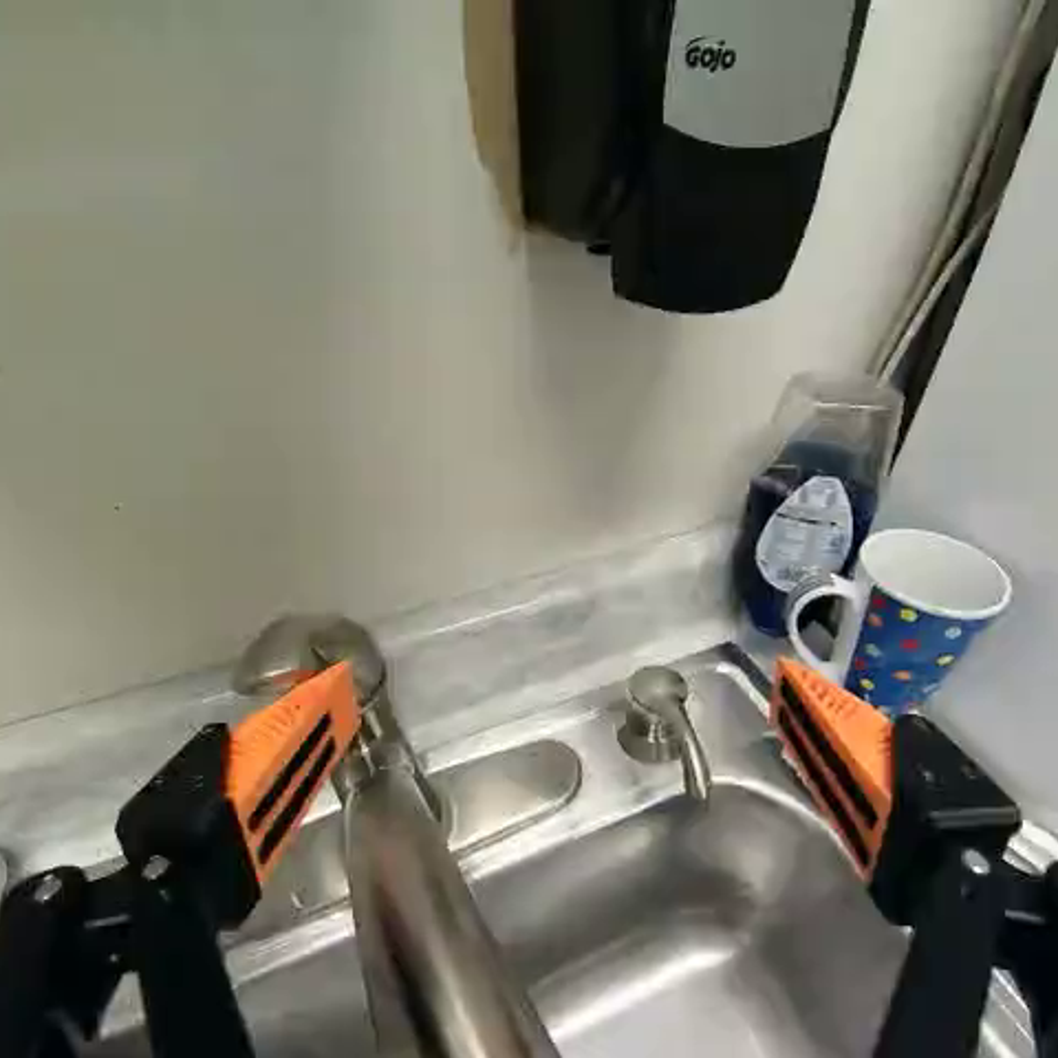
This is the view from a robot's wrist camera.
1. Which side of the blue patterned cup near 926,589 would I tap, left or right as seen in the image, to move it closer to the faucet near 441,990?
Right
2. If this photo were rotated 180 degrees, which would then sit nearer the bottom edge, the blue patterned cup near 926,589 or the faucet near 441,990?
The blue patterned cup
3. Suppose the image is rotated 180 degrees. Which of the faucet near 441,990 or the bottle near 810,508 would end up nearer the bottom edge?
The bottle
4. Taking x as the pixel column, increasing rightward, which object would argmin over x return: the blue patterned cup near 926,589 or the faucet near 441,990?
The faucet
